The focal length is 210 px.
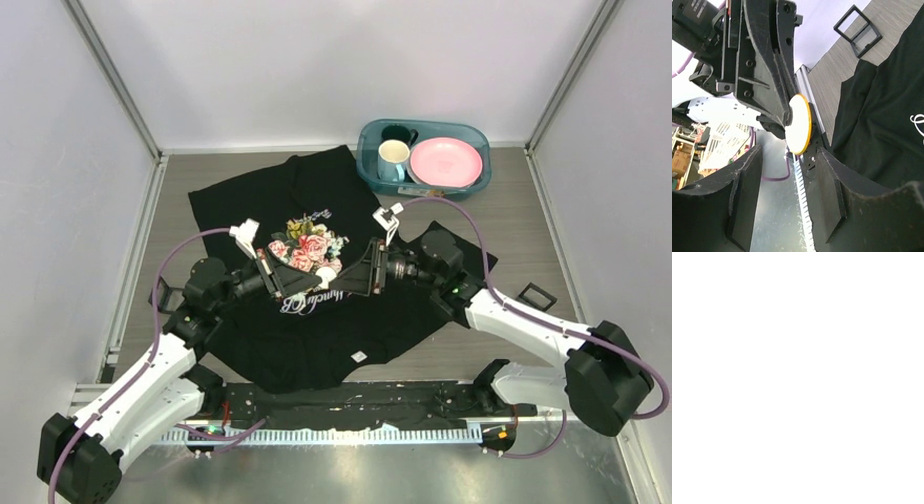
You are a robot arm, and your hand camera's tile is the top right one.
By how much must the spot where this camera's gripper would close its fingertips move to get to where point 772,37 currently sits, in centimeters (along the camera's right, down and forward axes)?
(-1.6, -9.8, 3.6)

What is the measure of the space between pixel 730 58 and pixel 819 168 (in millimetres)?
151

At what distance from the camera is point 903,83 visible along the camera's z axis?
37.1cm

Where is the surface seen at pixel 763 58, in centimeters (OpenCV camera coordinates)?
(-2.8, -5.5, 16.8)

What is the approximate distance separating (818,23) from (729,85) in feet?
1.67

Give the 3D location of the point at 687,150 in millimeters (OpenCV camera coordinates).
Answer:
(-1827, 403, 3322)

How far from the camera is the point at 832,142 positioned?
0.46 metres

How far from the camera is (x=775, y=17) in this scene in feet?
0.62

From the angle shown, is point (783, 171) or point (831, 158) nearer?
point (831, 158)

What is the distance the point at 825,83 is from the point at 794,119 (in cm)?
45.4

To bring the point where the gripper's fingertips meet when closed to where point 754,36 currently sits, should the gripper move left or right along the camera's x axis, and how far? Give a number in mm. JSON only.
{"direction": "left", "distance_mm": 29}

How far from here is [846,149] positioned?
412 millimetres

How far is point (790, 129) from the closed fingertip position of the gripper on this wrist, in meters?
0.02

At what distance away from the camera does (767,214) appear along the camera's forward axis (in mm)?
556

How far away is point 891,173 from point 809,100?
340 millimetres

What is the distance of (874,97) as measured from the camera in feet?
1.33

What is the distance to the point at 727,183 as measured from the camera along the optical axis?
76mm

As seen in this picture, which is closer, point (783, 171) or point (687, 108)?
point (687, 108)

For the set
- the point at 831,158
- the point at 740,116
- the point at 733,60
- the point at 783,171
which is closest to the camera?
the point at 831,158

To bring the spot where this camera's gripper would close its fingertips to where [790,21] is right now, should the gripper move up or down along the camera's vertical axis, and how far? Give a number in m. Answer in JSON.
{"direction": "up", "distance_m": 0.116}

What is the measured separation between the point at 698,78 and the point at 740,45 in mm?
169

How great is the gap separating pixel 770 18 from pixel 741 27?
27 mm

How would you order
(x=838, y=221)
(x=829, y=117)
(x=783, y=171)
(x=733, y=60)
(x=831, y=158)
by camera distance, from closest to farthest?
(x=838, y=221)
(x=831, y=158)
(x=733, y=60)
(x=829, y=117)
(x=783, y=171)

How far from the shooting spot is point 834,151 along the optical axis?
423 mm

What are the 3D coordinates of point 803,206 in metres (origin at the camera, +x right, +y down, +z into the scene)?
(0.012, 0.178, 0.456)

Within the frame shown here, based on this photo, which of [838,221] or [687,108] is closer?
[838,221]

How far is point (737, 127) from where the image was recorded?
0.83 metres
